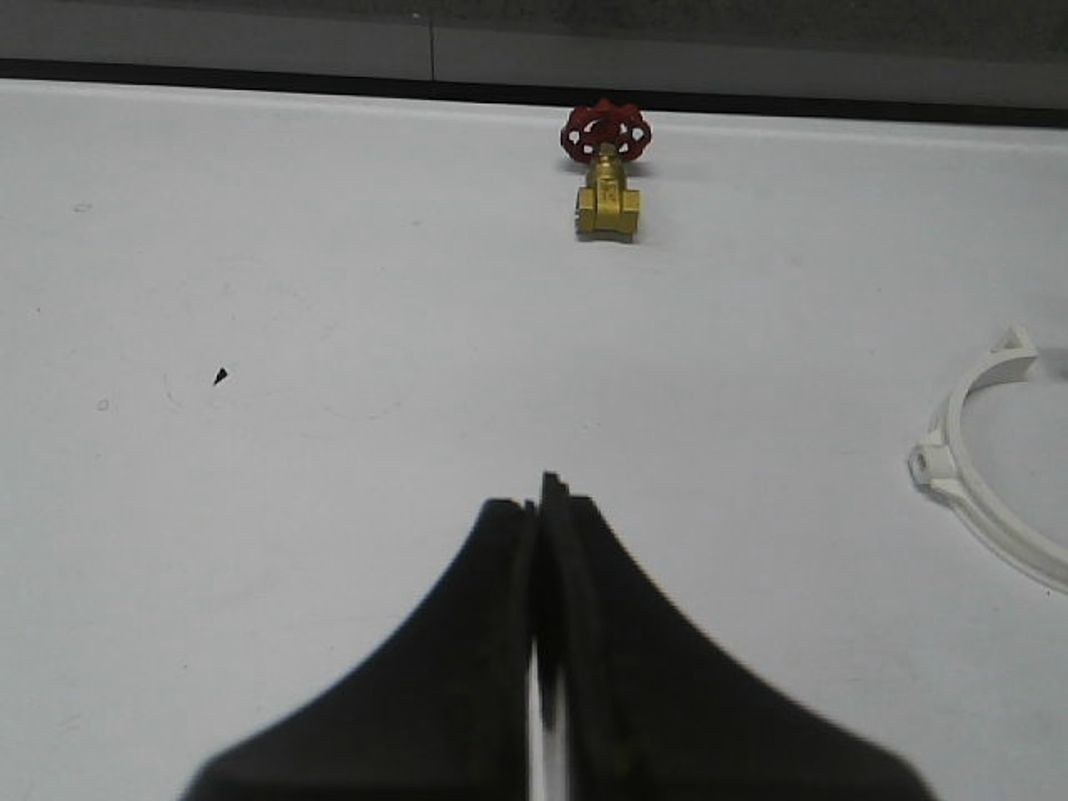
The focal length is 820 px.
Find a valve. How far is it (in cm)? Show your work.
Location: (606, 134)
Edge pixels: (602, 230), (607, 100)
Apparent size = √((607 − 602)² + (230 − 100)²) = 130 px
True size ≈ 7.7 cm
Depth = focal length × true size ÷ apparent size = 820 × 7.7 ÷ 130 = 48.6 cm
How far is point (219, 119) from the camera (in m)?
0.509
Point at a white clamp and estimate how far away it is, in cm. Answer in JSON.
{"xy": [940, 463], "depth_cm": 35.8}
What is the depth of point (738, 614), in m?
0.325
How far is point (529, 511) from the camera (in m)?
0.119
